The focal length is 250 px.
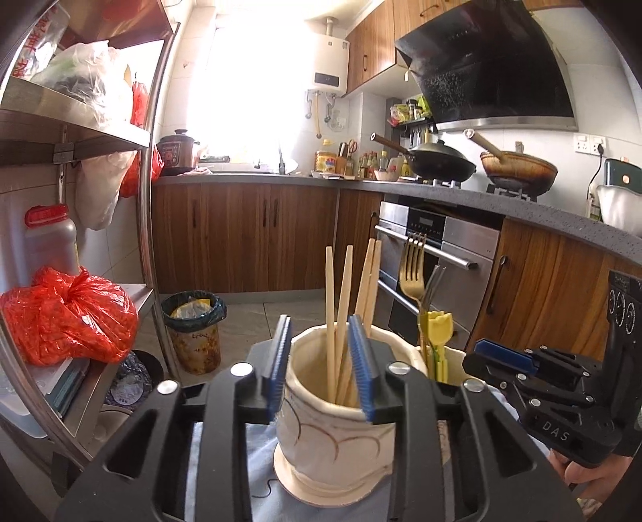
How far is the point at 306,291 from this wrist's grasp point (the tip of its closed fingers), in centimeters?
146.8

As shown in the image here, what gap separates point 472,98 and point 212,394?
140.7 centimetres

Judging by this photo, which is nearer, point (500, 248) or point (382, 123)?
point (500, 248)

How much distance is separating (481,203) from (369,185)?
59.9 centimetres

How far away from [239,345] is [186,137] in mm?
1221

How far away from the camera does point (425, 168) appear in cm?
95.5

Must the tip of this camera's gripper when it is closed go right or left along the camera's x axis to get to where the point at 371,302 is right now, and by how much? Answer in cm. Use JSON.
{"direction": "right", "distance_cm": 3.6}

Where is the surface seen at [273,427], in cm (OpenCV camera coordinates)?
(-4.6, 17.2, 21.5)

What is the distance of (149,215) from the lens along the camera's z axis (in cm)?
55.2

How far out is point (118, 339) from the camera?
33.6 cm

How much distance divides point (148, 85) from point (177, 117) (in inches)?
16.83

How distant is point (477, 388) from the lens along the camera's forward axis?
0.06 metres

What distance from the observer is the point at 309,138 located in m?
1.77

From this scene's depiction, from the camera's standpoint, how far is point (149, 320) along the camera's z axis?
1171 millimetres

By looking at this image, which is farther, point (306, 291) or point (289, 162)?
point (289, 162)

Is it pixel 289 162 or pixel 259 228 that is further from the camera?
pixel 289 162

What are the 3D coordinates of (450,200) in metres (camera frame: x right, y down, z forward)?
(0.371, -0.175, 0.604)

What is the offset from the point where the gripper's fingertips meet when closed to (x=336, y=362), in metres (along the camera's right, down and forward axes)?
(0.013, 0.032, 0.027)

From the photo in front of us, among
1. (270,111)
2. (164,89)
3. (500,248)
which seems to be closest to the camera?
(500,248)

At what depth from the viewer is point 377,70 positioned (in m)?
1.19

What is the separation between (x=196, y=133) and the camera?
1522mm

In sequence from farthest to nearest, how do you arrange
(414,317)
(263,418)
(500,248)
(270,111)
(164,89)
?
(270,111)
(164,89)
(414,317)
(500,248)
(263,418)

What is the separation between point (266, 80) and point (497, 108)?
1.62 metres

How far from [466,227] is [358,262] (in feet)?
2.24

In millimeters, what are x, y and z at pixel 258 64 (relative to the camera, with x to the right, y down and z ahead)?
(-466, -1566, 1439)

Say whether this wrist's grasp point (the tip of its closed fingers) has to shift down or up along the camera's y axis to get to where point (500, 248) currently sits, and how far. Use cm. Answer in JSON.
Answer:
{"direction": "up", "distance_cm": 7.0}

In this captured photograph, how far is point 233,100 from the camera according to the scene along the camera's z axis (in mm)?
1516
